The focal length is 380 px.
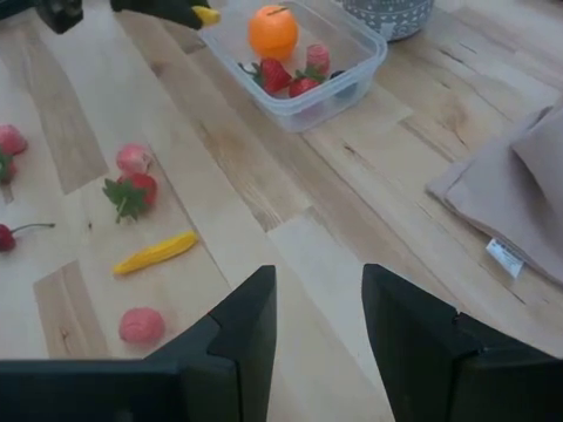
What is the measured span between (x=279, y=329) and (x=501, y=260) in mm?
155

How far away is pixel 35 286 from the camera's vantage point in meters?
0.302

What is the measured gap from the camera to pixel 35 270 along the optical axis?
31.1cm

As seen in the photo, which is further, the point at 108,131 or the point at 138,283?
the point at 108,131

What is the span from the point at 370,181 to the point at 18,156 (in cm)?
35.4

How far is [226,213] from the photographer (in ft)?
1.031

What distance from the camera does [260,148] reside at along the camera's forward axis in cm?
34.9

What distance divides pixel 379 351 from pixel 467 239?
21.1 cm

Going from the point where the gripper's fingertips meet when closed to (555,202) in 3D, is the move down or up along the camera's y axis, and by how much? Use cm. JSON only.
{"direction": "up", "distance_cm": 2.5}

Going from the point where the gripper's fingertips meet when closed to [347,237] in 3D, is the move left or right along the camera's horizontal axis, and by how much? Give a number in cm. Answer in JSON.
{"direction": "right", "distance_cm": 3.8}

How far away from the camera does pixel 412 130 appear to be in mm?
334

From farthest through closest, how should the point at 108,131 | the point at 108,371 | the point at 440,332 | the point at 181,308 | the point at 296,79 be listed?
the point at 108,131, the point at 296,79, the point at 181,308, the point at 440,332, the point at 108,371

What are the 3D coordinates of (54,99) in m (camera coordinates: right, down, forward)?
(-0.260, -0.128, 0.437)

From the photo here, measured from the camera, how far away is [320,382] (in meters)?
0.234

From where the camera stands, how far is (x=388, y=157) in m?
0.322

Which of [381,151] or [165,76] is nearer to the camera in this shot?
[381,151]

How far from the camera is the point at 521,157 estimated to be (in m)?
0.270

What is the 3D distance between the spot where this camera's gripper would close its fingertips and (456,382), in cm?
5.4

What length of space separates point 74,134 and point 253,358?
0.406 metres

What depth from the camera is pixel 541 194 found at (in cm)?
25.9

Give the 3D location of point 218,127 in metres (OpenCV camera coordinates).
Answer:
(-0.061, -0.082, 0.373)

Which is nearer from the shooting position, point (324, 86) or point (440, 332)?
point (440, 332)

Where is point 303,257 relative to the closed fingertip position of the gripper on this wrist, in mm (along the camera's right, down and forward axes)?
(5, 15, 174)

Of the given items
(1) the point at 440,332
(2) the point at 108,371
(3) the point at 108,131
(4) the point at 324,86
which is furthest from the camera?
(3) the point at 108,131

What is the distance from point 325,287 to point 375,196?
86 millimetres

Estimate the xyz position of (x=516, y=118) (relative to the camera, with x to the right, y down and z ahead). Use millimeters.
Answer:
(202, -79, 325)

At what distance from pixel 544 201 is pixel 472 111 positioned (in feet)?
0.380
